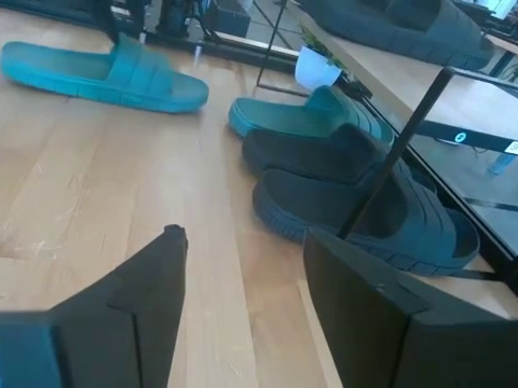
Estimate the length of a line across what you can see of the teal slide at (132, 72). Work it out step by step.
Real size ≈ 26.1 cm
Endpoints: (2, 48), (206, 86)
Apparent size = sqrt((206 - 2)^2 + (86 - 48)^2) = 208 px
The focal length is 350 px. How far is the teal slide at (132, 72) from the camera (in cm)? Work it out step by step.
Depth = focal length * real size / apparent size = 350 * 26.1 / 208 = 43.9 cm
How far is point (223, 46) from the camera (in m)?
0.710
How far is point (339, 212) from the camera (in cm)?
34.1
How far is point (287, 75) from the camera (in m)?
0.712
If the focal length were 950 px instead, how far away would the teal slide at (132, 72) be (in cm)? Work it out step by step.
Depth = focal length * real size / apparent size = 950 * 26.1 / 208 = 119.2 cm
